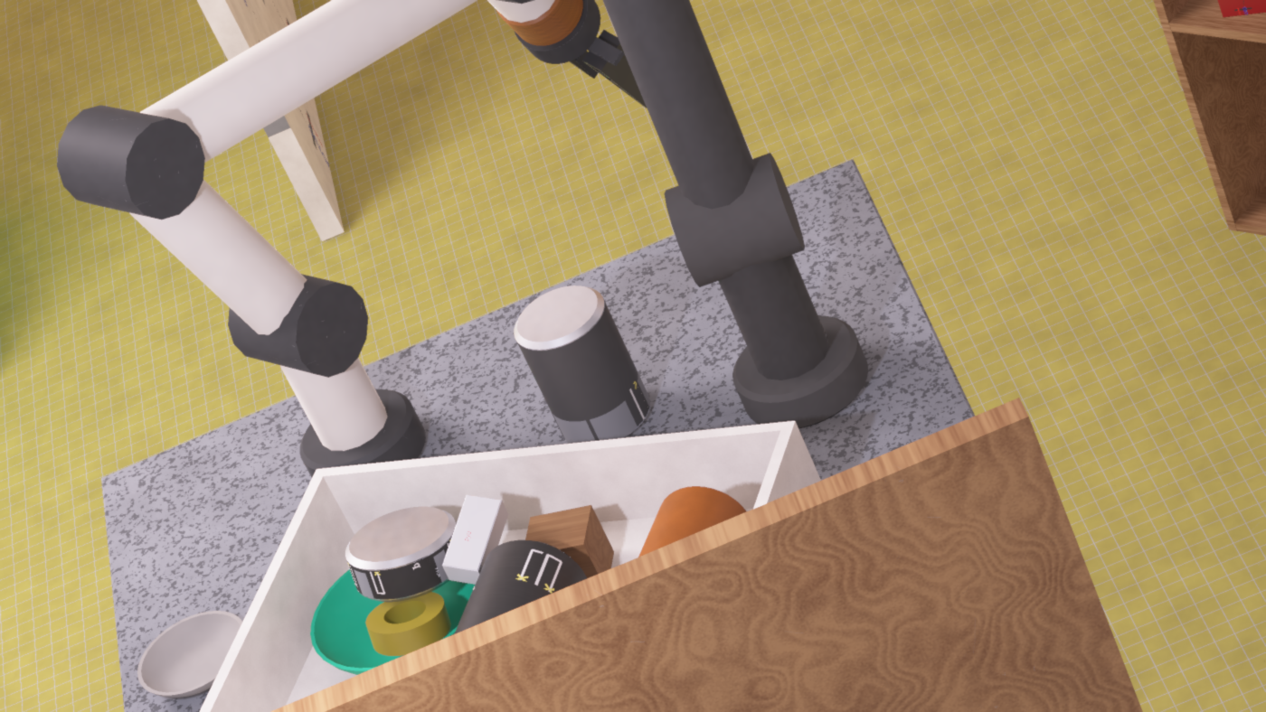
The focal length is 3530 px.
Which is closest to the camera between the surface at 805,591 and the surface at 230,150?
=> the surface at 805,591
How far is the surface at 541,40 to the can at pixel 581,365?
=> about 0.30 m
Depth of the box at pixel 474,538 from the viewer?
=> about 2.57 m
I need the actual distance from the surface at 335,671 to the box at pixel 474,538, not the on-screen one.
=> about 0.16 m
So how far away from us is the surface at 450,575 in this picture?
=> about 2.58 m
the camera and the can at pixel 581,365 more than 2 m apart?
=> yes
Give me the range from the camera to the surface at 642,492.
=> about 2.62 m
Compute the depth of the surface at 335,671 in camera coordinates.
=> about 2.63 m
